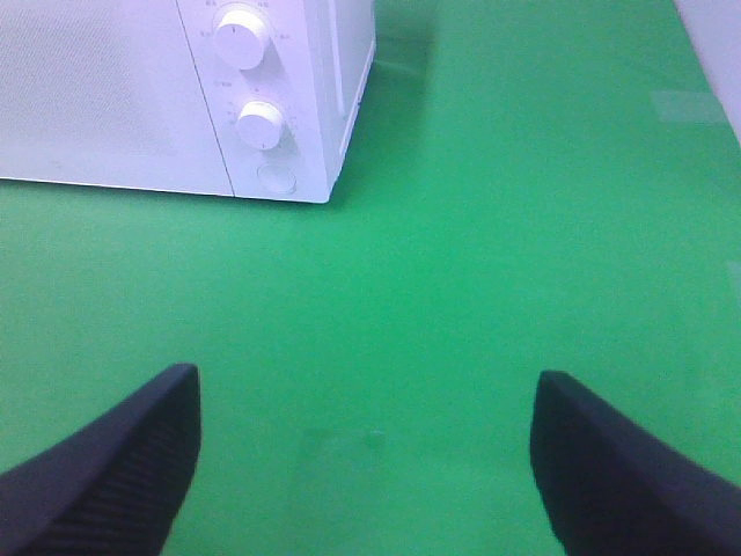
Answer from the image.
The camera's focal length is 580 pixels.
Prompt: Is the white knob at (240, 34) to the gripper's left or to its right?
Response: left

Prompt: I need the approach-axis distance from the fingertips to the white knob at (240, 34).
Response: 0.323m

